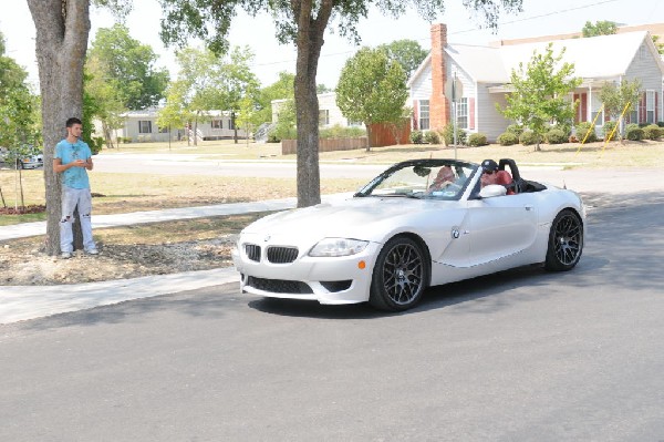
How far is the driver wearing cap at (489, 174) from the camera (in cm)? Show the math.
Edge pixels: (489, 159), (488, 185)
Actual size ≈ 28.6 cm
Apparent size = √((489 - 488)² + (185 - 159)²) = 26 px
Focal length ≈ 840 px
Distance = focal length · actual size / apparent size = 840 · 28.6 / 26 = 924.0 cm
